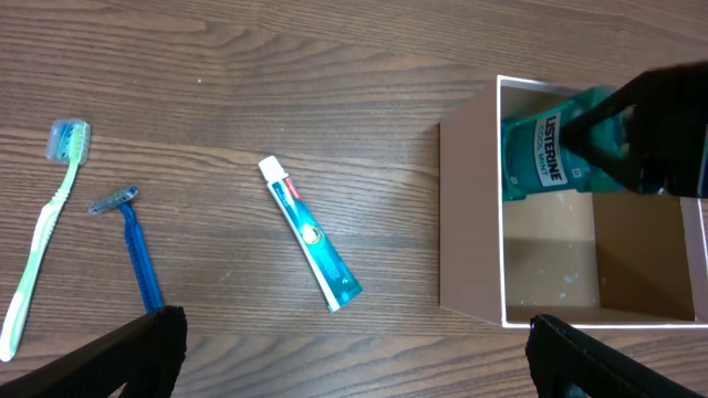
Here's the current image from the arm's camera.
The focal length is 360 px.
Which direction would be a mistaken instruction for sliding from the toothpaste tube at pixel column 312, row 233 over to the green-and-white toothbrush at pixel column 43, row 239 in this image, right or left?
right
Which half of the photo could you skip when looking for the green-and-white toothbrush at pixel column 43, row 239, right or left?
right
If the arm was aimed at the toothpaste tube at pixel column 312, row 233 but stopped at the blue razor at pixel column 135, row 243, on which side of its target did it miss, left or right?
left
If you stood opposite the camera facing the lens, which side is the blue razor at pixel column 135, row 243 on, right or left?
right
